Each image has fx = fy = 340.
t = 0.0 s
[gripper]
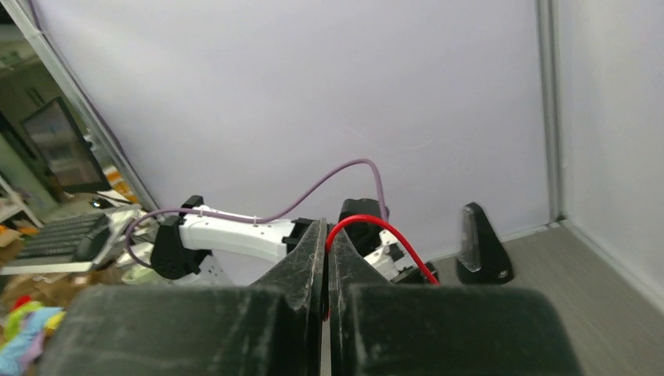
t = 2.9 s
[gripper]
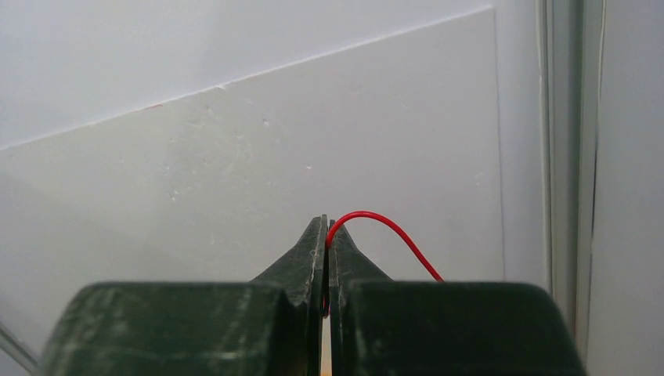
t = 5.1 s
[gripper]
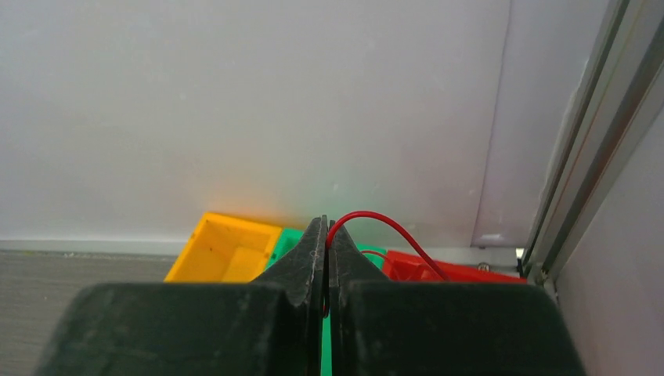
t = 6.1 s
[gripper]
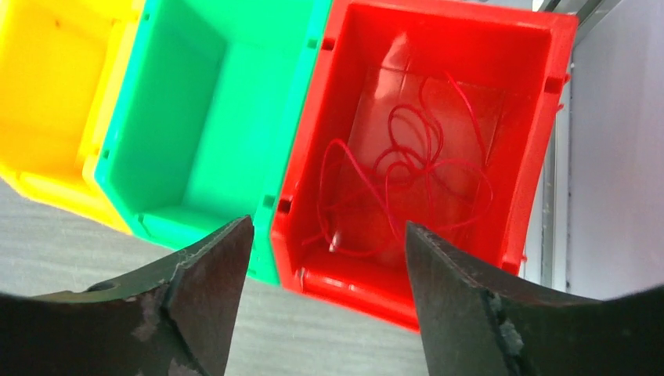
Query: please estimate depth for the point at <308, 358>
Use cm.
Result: 25.0 cm
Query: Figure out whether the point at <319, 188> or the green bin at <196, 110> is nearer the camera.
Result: the point at <319, 188>
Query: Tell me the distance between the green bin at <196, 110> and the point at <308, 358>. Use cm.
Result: 20.8 cm
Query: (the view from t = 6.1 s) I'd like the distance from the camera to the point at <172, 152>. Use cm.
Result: 25.2 cm
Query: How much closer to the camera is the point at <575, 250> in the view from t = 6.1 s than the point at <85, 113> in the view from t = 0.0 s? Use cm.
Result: 56.2 cm
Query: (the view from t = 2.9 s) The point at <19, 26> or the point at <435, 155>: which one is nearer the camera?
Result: the point at <435, 155>
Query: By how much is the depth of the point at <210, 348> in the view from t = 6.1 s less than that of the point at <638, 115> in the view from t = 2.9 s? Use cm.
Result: 13.6 cm
